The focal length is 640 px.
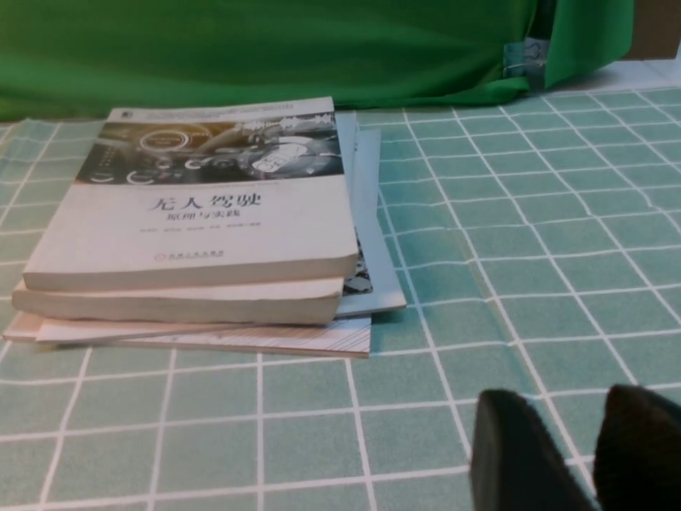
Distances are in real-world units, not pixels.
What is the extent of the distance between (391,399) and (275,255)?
9.5cm

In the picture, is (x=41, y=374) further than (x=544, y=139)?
No

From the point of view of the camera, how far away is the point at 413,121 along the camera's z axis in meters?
0.59

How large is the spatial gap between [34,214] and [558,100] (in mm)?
465

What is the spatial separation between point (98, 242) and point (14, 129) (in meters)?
0.33

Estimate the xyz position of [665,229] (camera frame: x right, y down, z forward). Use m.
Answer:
(0.209, -0.017, 0.421)

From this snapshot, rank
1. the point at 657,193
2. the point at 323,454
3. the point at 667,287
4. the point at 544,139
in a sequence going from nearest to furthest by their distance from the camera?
1. the point at 323,454
2. the point at 667,287
3. the point at 657,193
4. the point at 544,139

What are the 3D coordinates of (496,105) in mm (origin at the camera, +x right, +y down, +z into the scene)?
(145, -140, 608)

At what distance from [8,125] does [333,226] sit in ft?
1.41

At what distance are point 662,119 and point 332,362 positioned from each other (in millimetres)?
403

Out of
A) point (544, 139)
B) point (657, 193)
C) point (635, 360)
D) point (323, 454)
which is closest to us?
point (323, 454)

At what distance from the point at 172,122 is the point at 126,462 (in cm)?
28.6

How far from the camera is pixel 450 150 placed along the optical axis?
53.6 cm

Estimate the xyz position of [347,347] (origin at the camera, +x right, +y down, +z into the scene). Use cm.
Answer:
(0.4, 4.8, 33.5)

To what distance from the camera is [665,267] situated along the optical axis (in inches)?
15.24

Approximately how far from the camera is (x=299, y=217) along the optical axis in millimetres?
366

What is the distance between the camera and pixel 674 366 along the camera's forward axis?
31.9cm

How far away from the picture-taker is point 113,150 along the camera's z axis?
0.45 meters

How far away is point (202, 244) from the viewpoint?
1.142ft

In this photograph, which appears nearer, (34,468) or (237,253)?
(34,468)

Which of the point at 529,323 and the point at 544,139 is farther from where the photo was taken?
the point at 544,139

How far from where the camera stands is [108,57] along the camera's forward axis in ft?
1.96

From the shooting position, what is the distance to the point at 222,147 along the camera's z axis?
45.2cm
